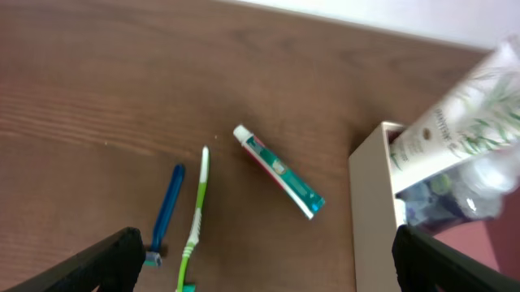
sensor-to-white cap seen at (242,134) distance (centimetres) = 33.9
the toothpaste tube seen at (307,199) offset from the gripper tips along pointing direction (centimetres) = 18.8
